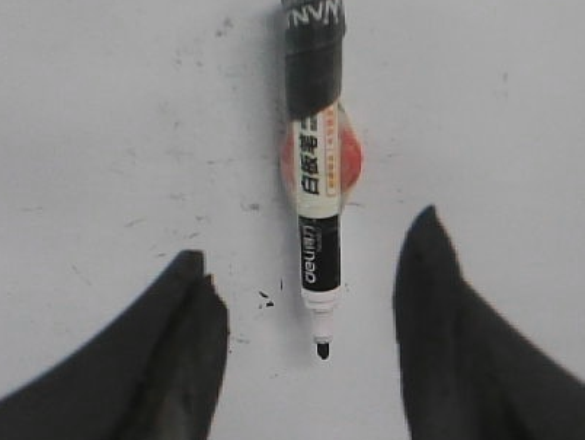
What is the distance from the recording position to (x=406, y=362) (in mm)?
119

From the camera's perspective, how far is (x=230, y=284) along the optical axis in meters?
0.290

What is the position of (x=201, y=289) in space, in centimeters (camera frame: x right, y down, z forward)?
(-1.4, 1.0, 11.0)

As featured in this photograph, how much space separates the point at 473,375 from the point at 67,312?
24.0 centimetres

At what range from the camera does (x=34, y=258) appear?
29.1 cm

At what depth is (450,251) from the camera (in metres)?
0.107

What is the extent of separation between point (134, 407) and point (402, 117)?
0.652ft

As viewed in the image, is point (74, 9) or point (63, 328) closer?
point (74, 9)

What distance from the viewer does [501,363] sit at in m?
0.085

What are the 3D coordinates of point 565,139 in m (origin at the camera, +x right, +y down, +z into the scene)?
(0.100, -0.029, 0.258)

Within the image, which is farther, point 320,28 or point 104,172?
point 104,172

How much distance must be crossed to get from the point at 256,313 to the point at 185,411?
0.194m

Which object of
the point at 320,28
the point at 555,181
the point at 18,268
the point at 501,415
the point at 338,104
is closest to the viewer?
the point at 501,415

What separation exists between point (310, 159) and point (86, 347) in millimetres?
155

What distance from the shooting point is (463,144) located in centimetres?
26.1

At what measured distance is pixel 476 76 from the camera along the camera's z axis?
25.1 centimetres

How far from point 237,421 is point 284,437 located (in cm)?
2.1

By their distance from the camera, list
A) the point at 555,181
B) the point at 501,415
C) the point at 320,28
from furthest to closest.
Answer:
the point at 555,181 > the point at 320,28 > the point at 501,415

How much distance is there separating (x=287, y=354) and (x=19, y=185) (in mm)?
125

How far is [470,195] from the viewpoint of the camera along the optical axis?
26.9 centimetres

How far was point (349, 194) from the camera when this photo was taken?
264 mm

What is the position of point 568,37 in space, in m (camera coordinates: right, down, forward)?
(0.097, -0.064, 0.244)
